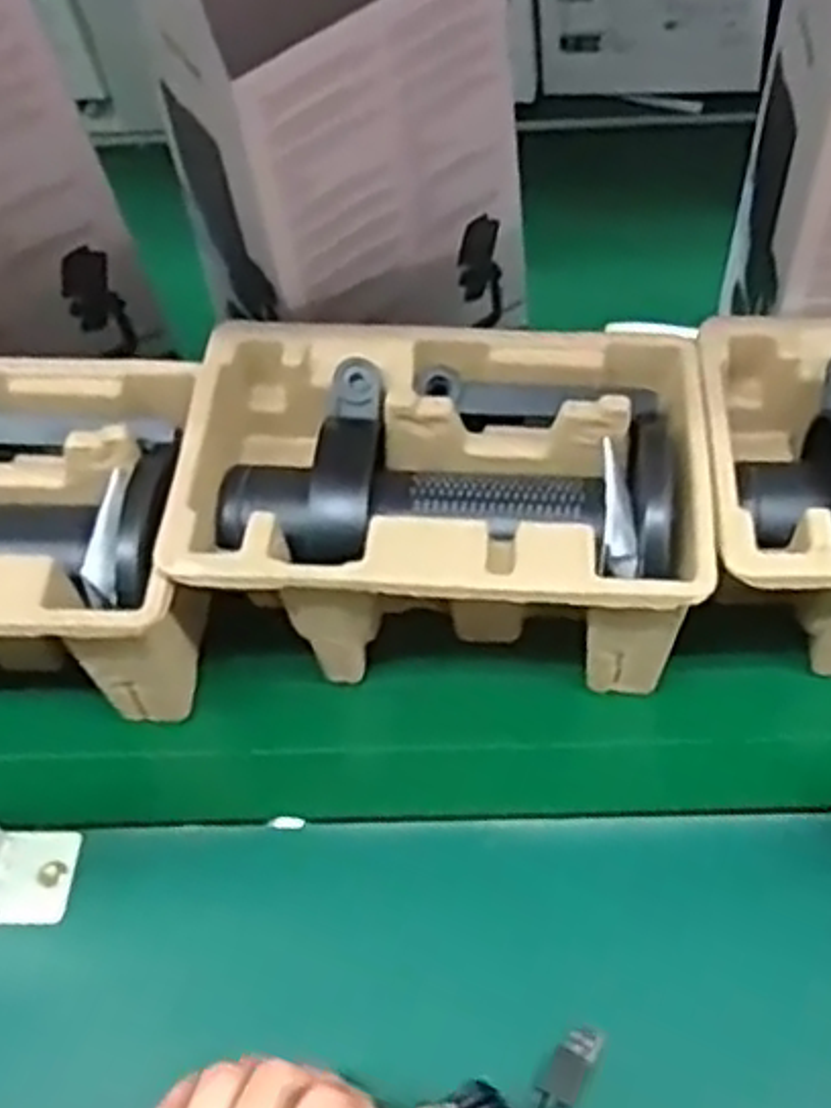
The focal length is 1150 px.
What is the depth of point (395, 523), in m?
0.48
